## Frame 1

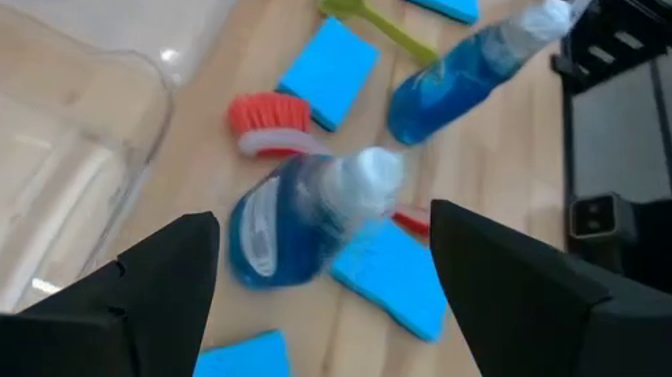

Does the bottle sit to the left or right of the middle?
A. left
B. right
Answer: B
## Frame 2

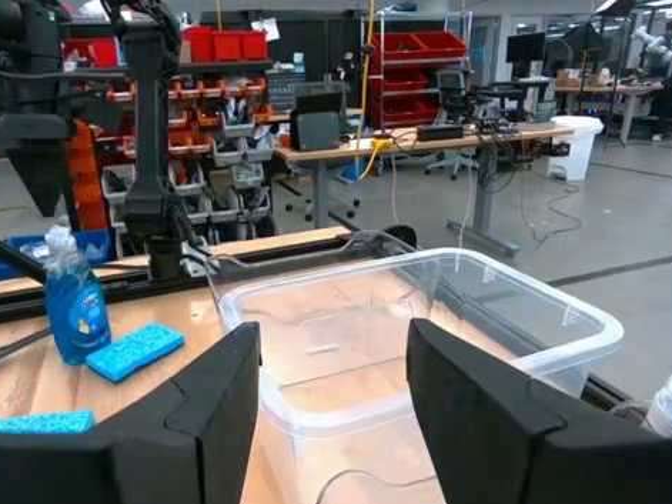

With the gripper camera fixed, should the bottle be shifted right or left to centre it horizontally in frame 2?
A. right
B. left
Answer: A
